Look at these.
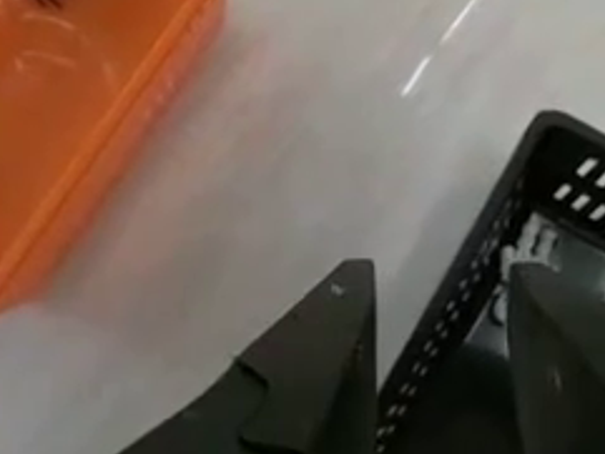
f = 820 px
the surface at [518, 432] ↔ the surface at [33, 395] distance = 16.4 cm
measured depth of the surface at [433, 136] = 28.8 cm
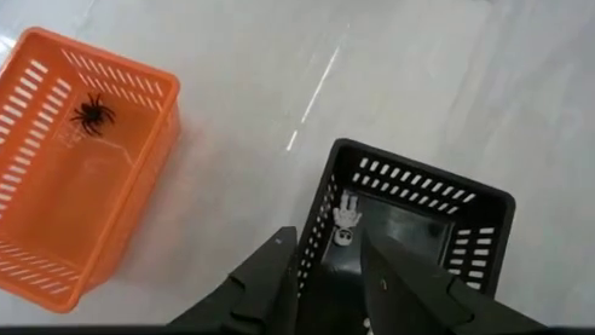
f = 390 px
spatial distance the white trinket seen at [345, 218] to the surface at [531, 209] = 13.8 cm
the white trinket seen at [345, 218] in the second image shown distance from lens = 26.7 cm
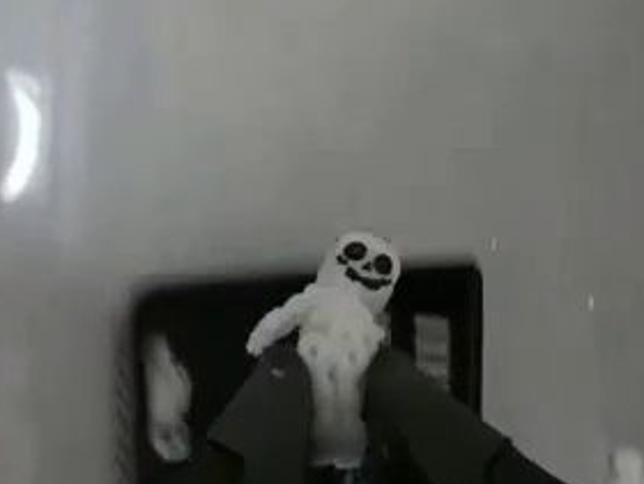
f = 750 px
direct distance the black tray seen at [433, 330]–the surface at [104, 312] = 10.2 cm
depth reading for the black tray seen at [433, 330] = 23.8 cm
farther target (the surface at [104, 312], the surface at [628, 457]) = the surface at [628, 457]
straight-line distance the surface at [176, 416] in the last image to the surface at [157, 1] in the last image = 12.6 cm
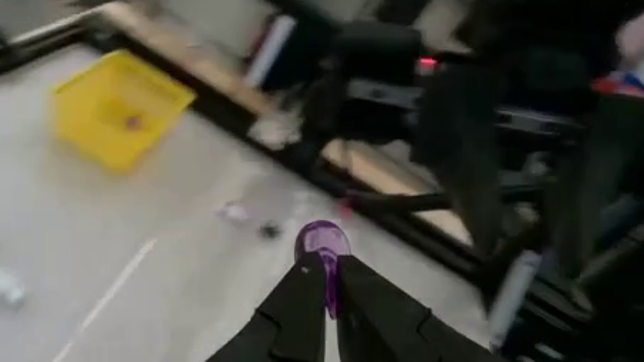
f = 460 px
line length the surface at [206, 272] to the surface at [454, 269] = 45.0 cm
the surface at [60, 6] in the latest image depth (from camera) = 232.2 cm
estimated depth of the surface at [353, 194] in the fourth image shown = 72.8 cm
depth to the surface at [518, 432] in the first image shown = 26.8 cm
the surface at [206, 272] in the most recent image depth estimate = 47.2 cm
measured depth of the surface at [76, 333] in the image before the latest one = 21.6 cm
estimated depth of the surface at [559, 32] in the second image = 31.6 cm
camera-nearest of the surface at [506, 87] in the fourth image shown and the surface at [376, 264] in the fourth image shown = the surface at [506, 87] in the fourth image shown
